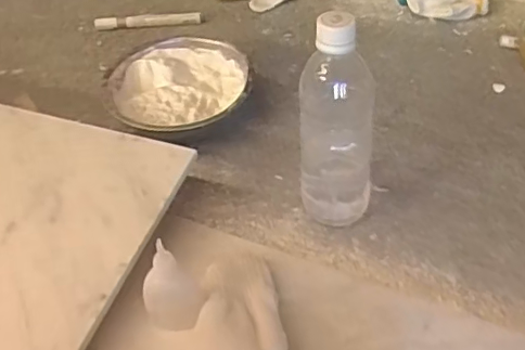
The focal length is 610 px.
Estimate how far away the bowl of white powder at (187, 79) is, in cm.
69.5
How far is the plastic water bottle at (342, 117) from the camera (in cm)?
52.1
